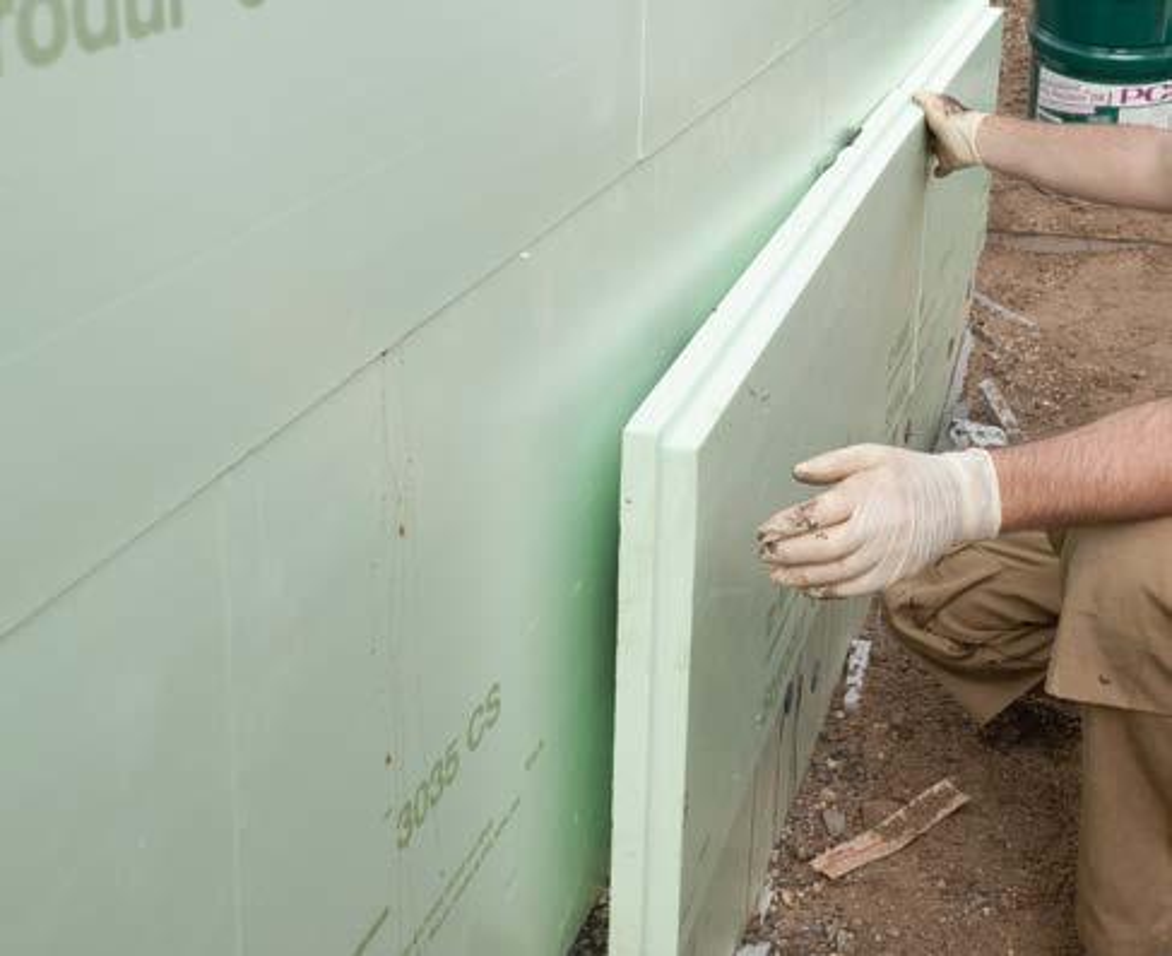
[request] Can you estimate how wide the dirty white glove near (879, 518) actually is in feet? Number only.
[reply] 0.4
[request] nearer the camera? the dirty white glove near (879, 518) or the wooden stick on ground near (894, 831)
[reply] dirty white glove
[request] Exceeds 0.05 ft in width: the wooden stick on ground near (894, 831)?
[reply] yes
